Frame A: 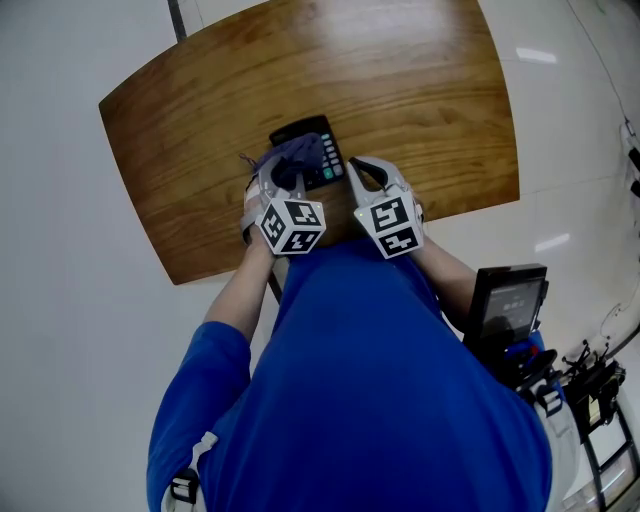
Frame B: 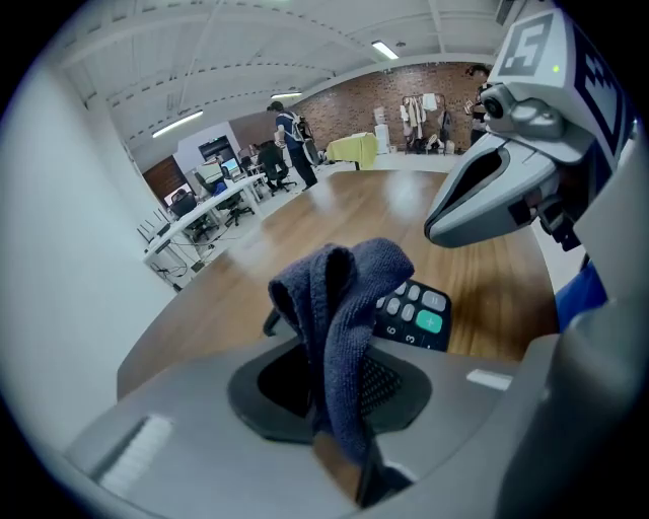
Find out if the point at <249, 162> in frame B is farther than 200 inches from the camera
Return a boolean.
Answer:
False
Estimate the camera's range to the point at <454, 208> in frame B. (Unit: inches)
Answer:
3 inches from the camera.
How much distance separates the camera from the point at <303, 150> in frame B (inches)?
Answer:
Estimated at 83 inches.
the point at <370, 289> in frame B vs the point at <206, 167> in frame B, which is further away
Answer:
The point at <206, 167> in frame B, by depth.
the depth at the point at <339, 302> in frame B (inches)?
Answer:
That's 3 inches.
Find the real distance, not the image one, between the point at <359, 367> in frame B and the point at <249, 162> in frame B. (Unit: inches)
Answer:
Estimated: 165 inches.
